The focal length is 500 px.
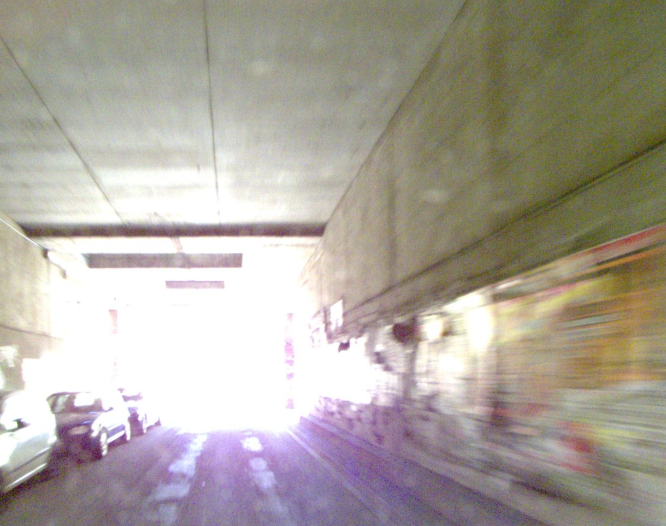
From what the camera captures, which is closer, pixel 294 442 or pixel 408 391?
pixel 408 391

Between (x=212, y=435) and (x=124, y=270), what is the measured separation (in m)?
5.85

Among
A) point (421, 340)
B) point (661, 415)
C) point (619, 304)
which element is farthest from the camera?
point (421, 340)

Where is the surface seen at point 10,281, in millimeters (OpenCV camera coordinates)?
(-7158, 263, 10106)

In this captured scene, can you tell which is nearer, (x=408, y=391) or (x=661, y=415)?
(x=661, y=415)

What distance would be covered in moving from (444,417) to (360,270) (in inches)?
158

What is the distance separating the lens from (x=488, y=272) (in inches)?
189

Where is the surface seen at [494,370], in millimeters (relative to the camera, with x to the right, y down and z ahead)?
(1344, 947, 4535)

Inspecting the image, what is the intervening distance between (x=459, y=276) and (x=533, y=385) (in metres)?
1.60

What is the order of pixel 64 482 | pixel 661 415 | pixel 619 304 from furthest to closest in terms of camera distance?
pixel 64 482
pixel 619 304
pixel 661 415

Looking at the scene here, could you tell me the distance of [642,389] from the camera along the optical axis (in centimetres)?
305

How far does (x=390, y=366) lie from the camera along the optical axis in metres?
7.26

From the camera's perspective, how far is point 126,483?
23.2 ft

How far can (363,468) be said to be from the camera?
24.6 ft

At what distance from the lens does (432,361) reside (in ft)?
19.3

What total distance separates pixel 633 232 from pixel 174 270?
44.9 feet

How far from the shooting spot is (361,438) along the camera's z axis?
8.57m

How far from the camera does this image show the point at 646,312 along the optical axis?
3.10m

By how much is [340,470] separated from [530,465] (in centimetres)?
436

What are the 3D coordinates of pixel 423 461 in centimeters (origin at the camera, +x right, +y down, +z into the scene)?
(106, 234, 586)

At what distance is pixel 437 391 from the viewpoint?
18.6 ft

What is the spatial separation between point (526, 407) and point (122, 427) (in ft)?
30.5
